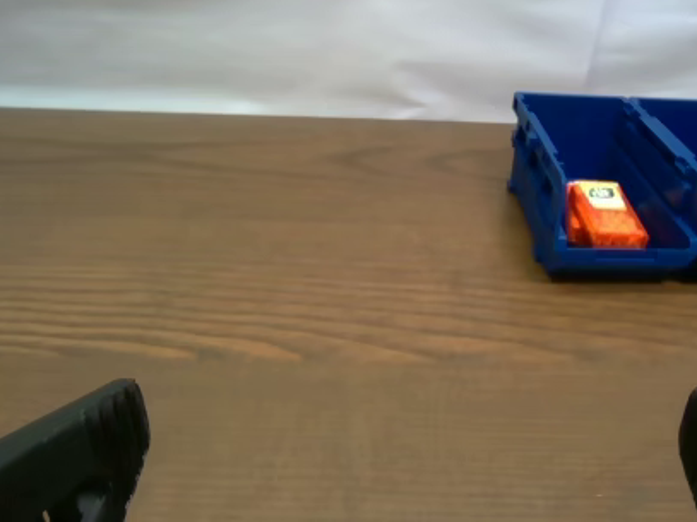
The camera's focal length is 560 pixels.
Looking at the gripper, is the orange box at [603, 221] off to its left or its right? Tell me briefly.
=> Confirmed: right.
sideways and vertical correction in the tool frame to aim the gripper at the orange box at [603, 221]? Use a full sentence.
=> It's 11.8 centimeters to the right and 9.7 centimeters down in the gripper's frame.
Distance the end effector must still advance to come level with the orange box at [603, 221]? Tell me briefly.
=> That'd be 27.0 centimeters.
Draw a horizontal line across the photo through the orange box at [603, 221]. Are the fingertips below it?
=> Yes.
